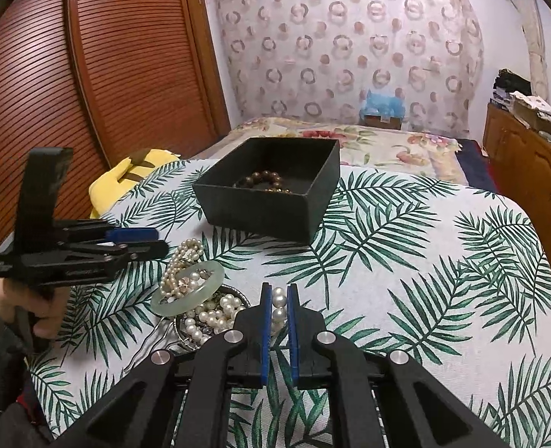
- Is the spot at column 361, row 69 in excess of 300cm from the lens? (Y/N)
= N
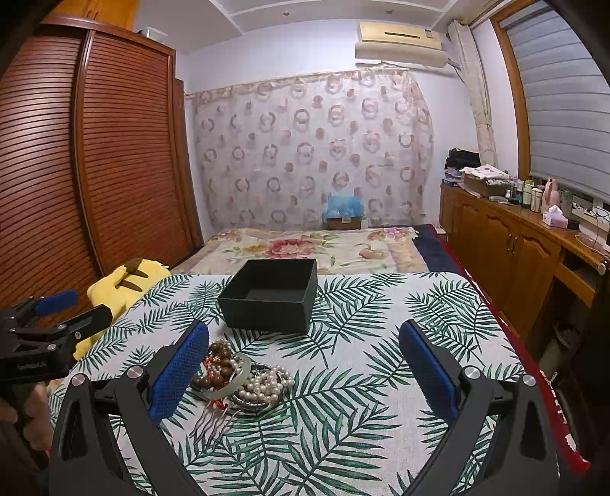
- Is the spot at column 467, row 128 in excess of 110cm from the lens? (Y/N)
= Y
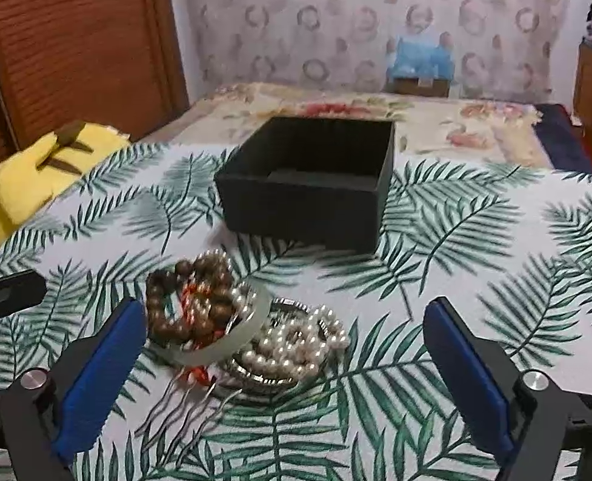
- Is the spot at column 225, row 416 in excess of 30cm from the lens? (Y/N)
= N
